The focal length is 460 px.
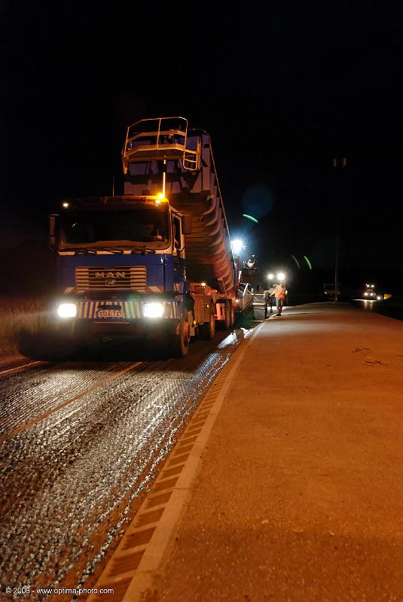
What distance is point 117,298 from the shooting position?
1022cm

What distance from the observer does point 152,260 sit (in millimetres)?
10062

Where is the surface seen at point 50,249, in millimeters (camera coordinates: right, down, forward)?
(-3516, -1204, 10633)

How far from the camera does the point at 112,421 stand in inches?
230

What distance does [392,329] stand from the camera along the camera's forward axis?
15648 millimetres

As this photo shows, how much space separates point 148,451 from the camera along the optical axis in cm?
484

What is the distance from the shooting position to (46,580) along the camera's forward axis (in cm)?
271

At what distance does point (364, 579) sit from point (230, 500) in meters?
1.18

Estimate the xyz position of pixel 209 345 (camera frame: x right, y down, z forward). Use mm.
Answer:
(226, 1345, 13672)

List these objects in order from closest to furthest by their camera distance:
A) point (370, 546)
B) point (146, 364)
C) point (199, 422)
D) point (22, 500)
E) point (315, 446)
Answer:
point (370, 546)
point (22, 500)
point (315, 446)
point (199, 422)
point (146, 364)

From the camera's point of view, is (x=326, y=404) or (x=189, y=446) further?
(x=326, y=404)

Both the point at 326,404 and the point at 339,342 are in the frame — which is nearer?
the point at 326,404

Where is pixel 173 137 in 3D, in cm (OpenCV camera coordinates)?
(-69, -404, 1123)

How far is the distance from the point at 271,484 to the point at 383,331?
40.9ft

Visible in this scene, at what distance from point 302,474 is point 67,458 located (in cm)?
234

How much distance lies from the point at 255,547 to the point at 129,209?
857 cm

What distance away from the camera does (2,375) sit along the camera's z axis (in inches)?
349

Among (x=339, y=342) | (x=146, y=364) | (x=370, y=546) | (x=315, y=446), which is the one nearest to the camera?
(x=370, y=546)

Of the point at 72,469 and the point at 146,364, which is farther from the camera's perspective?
the point at 146,364

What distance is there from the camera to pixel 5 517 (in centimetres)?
345

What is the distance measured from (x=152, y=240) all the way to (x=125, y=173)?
2508mm

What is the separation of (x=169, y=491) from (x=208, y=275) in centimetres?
1138

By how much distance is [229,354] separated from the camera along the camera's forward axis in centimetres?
1148
